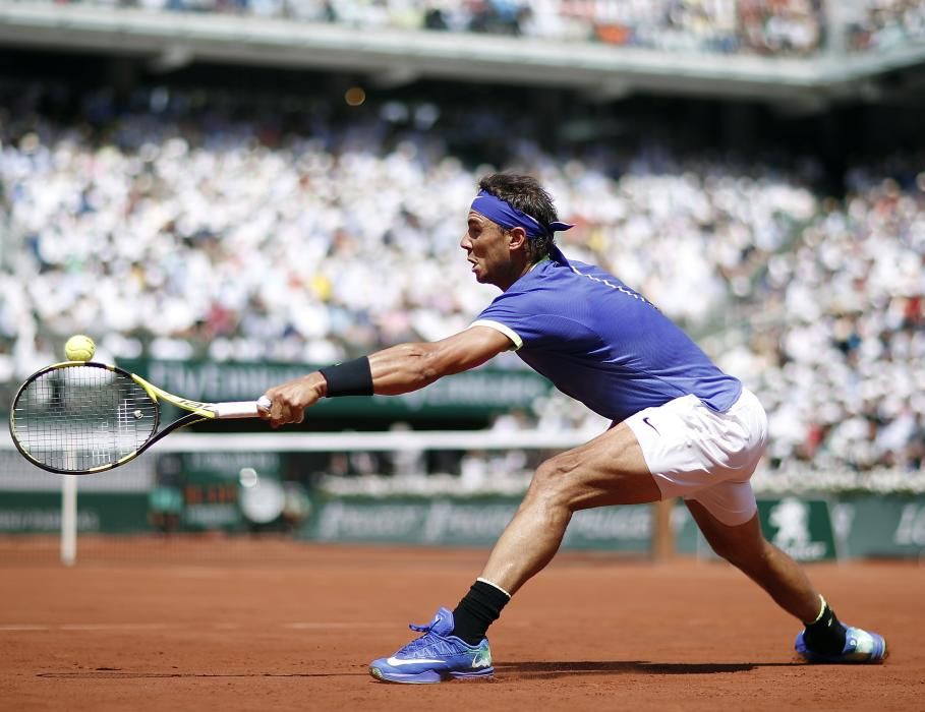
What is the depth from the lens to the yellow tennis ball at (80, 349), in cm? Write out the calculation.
Edge pixels: (63, 348), (96, 348)
Physical size across the line of sight ≈ 13.2 cm
Apparent size = 96 − 63 = 33 px
Focal length ≈ 1400 px
Depth = focal length × physical size / apparent size = 1400 × 13.2 / 33 = 560.0 cm
